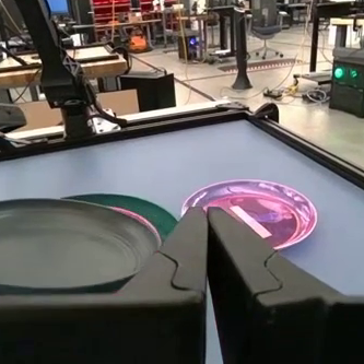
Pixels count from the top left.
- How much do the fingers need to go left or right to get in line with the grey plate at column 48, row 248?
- Left 11.9 centimeters.
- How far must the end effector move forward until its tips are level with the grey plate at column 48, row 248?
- 16.8 centimeters.
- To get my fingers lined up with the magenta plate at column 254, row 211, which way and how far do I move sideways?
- Right 9.3 centimeters.
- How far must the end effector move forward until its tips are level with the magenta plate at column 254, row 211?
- 30.9 centimeters.
